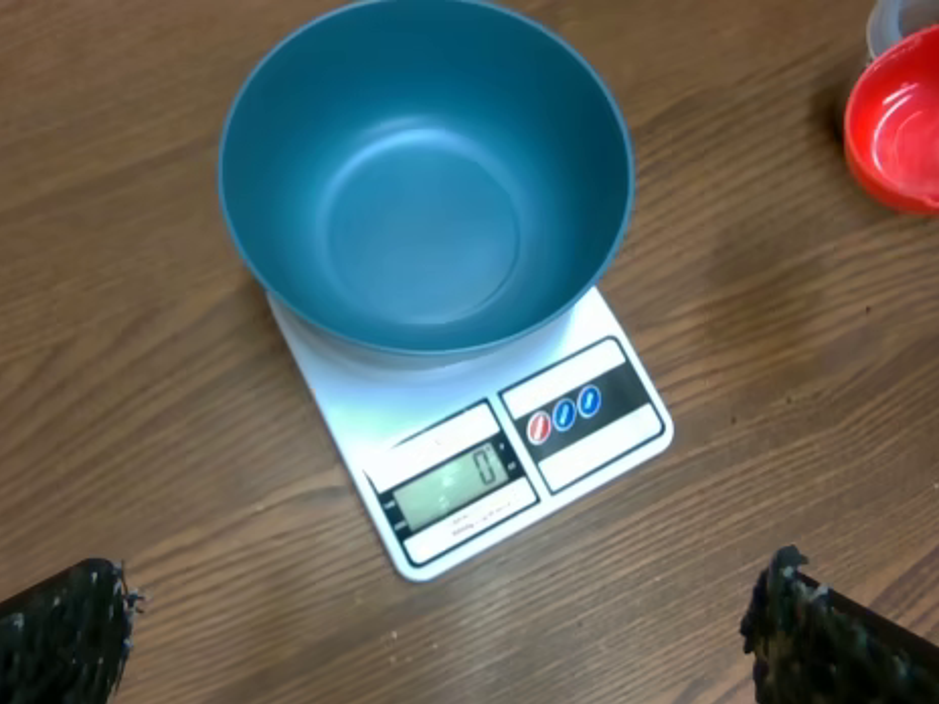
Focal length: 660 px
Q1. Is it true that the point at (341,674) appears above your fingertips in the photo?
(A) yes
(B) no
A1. B

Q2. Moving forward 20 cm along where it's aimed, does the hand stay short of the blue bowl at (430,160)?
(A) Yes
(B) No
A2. A

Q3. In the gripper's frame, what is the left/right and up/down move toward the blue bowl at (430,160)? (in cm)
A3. Left by 0.9 cm, then up by 1.8 cm

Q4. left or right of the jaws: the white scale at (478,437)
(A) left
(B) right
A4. B

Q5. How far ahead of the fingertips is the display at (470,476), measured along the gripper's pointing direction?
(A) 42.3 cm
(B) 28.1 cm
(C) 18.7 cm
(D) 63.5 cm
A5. C

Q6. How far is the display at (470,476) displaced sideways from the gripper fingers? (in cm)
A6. Right by 1.2 cm

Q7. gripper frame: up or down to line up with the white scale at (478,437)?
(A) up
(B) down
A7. B

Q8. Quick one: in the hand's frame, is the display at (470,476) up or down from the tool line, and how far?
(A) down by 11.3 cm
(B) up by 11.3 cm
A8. A

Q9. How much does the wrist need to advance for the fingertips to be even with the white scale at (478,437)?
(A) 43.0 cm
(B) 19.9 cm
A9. B

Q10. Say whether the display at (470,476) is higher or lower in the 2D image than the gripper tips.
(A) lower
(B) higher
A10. B

